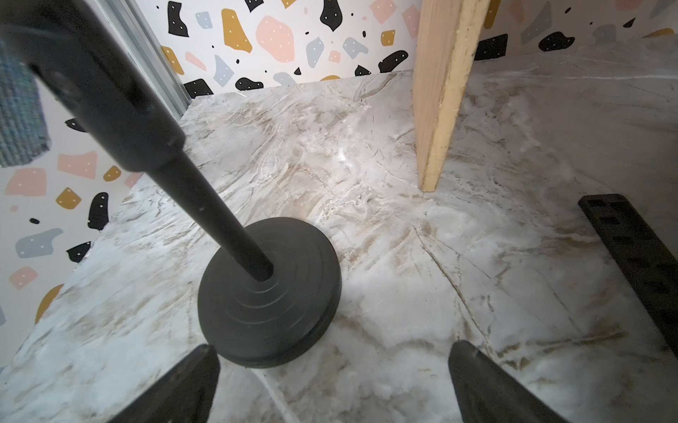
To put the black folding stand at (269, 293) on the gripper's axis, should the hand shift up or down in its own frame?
down
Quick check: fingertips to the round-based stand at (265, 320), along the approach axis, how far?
5.2 centimetres
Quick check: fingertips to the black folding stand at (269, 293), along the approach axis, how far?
6.7 centimetres
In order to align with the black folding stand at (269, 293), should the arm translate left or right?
left
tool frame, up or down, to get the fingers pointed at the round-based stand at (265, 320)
down
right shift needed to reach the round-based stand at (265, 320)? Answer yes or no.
no
